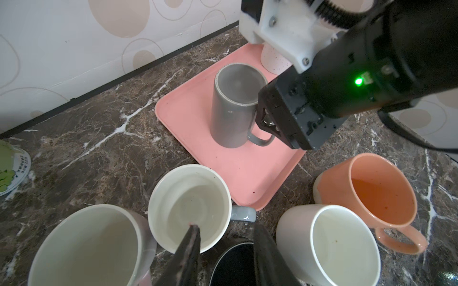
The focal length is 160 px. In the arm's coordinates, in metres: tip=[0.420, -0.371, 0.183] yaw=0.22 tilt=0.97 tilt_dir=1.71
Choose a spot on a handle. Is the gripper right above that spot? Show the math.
Handle: pixel (260, 142)
Where the gripper would land: (217, 235)
Error right in the image ≈ 0.080 m
Error up in the image ≈ 0.139 m
Image right, in the arm's axes = (cos(yaw), sin(yaw)) = (cos(0.22), sin(0.22)) = (0.976, 0.218)
Image up, in the arm's axes = (-sin(yaw), cos(yaw)) = (-0.218, 0.976)
Move = error right * image right + error up * image up = 0.080 * (0.976, 0.218) + 0.139 * (-0.218, 0.976) = (0.048, 0.153) m
Target = tip + move = (0.420, -0.371) + (0.048, 0.153) = (0.468, -0.218) m
Distance to move = sqrt(0.048^2 + 0.153^2) = 0.160 m
Lined up (within 0.02 m)? 0.160 >= 0.02, so no
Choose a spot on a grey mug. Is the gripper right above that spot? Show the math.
Grey mug: pixel (232, 118)
Where the gripper would land: (217, 235)
Error right in the image ≈ 0.020 m
Error up in the image ≈ 0.135 m
Image right, in the arm's axes = (cos(yaw), sin(yaw)) = (cos(0.22), sin(0.22)) = (0.976, 0.218)
Image up, in the arm's axes = (-sin(yaw), cos(yaw)) = (-0.218, 0.976)
Move = error right * image right + error up * image up = 0.020 * (0.976, 0.218) + 0.135 * (-0.218, 0.976) = (-0.010, 0.136) m
Target = tip + move = (0.420, -0.371) + (-0.010, 0.136) = (0.410, -0.235) m
Distance to move = sqrt((-0.010)^2 + 0.136^2) = 0.136 m
Lined up (within 0.02 m)? 0.136 >= 0.02, so no
